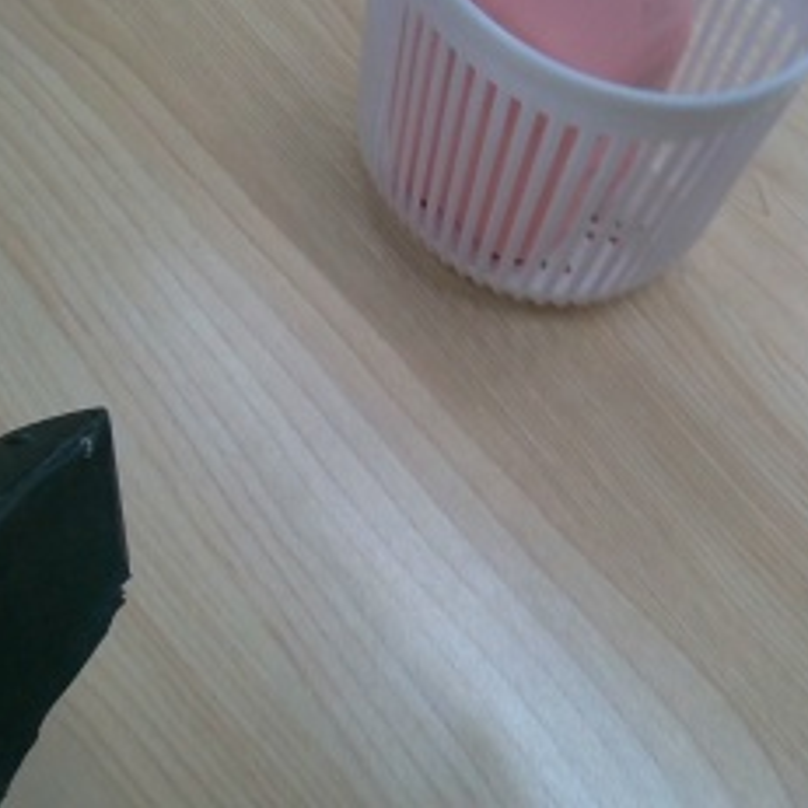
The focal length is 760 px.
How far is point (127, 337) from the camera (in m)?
0.22
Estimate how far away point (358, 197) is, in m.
0.26
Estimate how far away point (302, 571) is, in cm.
19.4
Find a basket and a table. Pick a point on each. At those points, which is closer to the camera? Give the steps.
Basket: pixel (596, 141), depth ≈ 17.1 cm
Table: pixel (260, 494), depth ≈ 20.3 cm
Compare the depths: 17.1 < 20.3
Closer to the camera: basket
